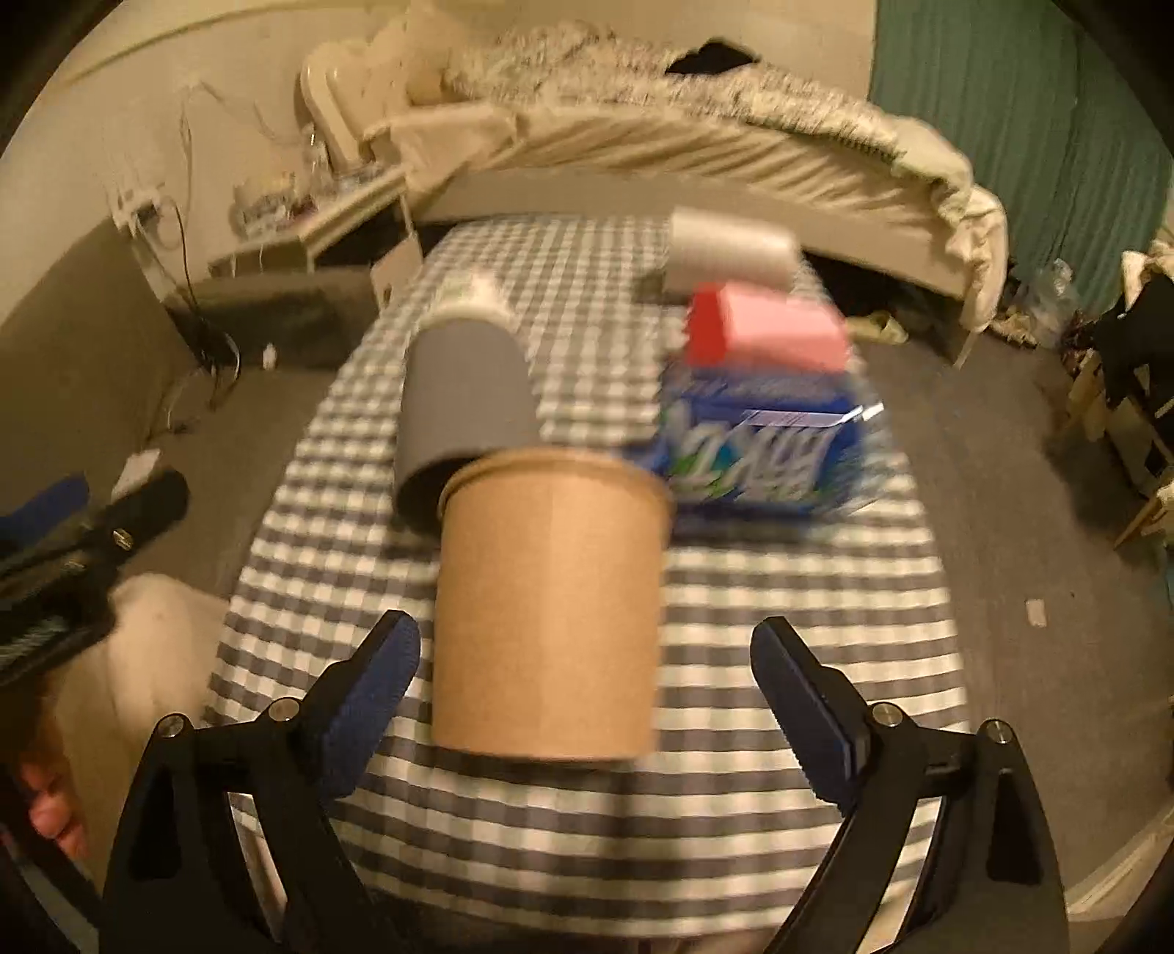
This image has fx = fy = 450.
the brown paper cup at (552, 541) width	7.1 cm
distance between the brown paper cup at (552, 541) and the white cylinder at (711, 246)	27.3 cm
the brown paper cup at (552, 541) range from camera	12.8 cm
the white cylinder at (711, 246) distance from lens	29.0 cm
